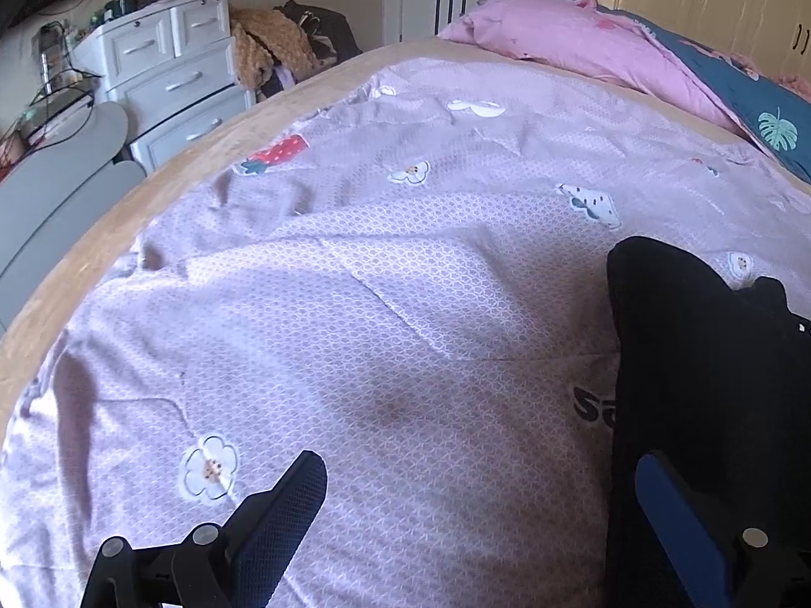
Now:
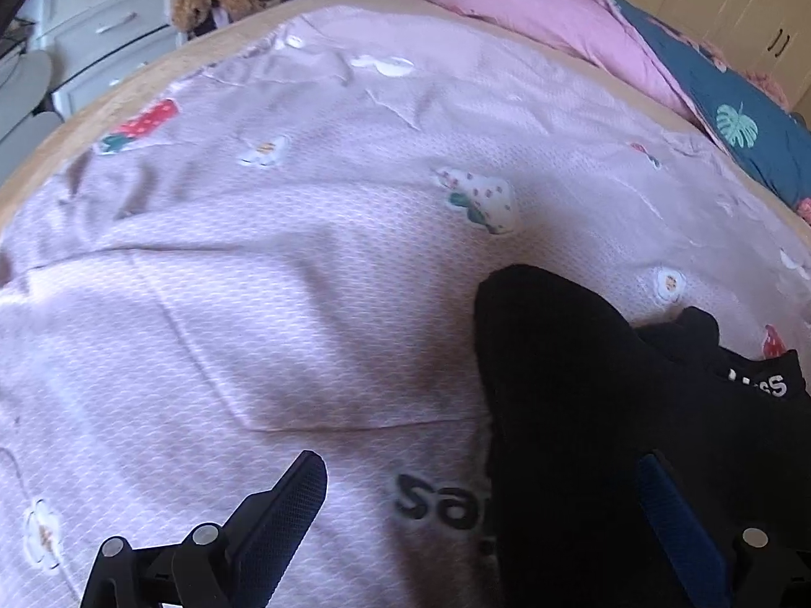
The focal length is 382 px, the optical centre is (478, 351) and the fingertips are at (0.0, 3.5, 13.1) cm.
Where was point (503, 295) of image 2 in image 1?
[628, 259]
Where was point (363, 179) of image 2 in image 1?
[501, 191]
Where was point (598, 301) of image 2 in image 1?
[701, 264]
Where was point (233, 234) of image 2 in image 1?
[407, 228]
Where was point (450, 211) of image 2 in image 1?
[574, 211]
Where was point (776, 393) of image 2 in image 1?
out of view
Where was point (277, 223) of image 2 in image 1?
[442, 221]
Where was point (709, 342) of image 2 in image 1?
[780, 303]
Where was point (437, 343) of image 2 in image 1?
[584, 299]
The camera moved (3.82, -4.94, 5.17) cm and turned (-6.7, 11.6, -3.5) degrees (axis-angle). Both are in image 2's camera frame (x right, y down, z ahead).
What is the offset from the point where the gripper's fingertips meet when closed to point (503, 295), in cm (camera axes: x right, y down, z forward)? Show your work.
Match in image 1: (628, 259)
Lens distortion: too large to triangulate
Depth by eye ~ 14.7 cm
Right of the camera = (x - centre x) * depth / focal length = (503 - 478) * 14.7 / 382 = 1.0 cm
Down from the camera = (y - centre y) * depth / focal length = (295 - 351) * 14.7 / 382 = -2.2 cm
From the fingertips = (right, down, depth) - fingertips = (1.0, -2.2, 14.7) - (0.0, 3.5, 13.1) = (1.0, -5.7, 1.6) cm
Between the fingers? no
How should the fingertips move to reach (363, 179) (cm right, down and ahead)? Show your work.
Match in image 1: (501, 191)
Lens distortion: too large to triangulate
Depth by eye ~ 19.0 cm
Right of the camera ~ -6.4 cm
Down from the camera ~ -9.5 cm
From the fingertips = (right, down, depth) - fingertips = (-6.4, -9.5, 19.0) - (0.0, 3.5, 13.1) = (-6.4, -13.0, 5.9) cm
Between the fingers? no
